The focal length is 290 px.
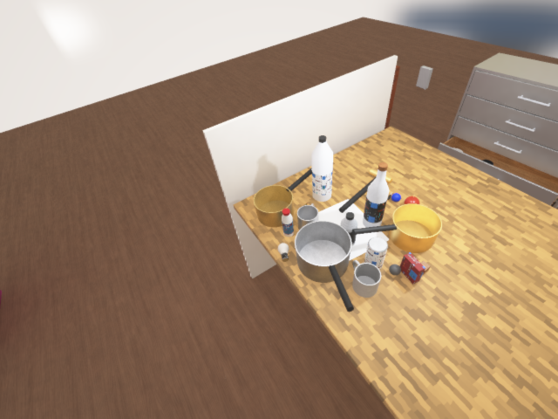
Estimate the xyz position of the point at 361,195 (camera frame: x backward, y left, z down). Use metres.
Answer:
(-1.294, -0.372, -0.061)

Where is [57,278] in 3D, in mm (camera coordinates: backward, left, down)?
(-2098, 1625, 501)

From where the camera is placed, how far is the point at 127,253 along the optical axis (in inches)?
86.20

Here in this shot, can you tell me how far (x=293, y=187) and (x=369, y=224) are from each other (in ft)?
1.170

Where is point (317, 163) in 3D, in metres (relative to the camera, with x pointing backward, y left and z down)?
(-1.166, -0.158, -0.186)

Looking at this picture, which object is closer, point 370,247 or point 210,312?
point 370,247

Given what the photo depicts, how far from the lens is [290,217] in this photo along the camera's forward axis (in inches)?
44.32

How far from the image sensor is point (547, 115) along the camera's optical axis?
1.714m

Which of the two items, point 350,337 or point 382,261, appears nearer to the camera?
point 350,337

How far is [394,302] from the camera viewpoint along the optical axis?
956mm

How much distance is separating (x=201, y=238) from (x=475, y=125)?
2.189 metres

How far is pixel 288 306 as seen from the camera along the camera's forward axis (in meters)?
1.766

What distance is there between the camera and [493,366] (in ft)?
2.633

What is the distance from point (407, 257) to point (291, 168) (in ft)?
2.480

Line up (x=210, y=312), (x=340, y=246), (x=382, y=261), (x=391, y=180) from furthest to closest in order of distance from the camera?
1. (x=210, y=312)
2. (x=391, y=180)
3. (x=340, y=246)
4. (x=382, y=261)

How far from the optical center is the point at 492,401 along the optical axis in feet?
2.458

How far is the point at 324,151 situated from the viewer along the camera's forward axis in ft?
3.728

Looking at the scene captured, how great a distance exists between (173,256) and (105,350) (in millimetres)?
695

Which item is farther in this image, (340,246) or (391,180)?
(391,180)

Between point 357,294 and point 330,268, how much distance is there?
0.150 m

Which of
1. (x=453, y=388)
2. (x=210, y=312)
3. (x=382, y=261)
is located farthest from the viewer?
(x=210, y=312)

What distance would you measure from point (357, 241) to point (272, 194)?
0.431 m

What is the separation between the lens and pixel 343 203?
129.1 centimetres
